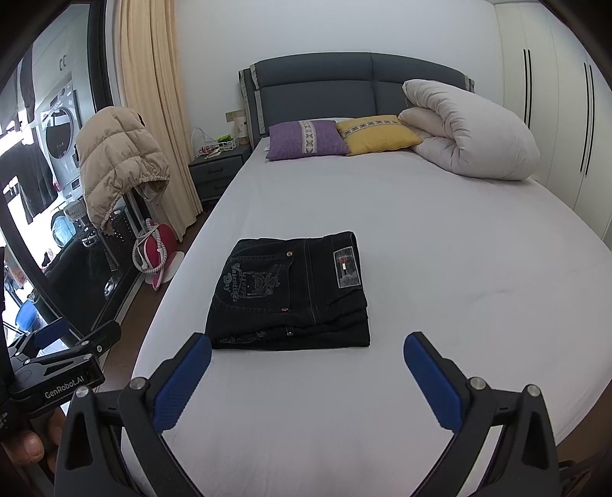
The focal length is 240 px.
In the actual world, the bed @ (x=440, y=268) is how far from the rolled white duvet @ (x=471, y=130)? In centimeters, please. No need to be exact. ~71 centimetres
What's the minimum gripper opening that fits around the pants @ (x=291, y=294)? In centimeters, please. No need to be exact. Somewhere near 26 centimetres.
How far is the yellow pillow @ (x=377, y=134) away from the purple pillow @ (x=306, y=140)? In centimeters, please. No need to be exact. I get 37 centimetres.
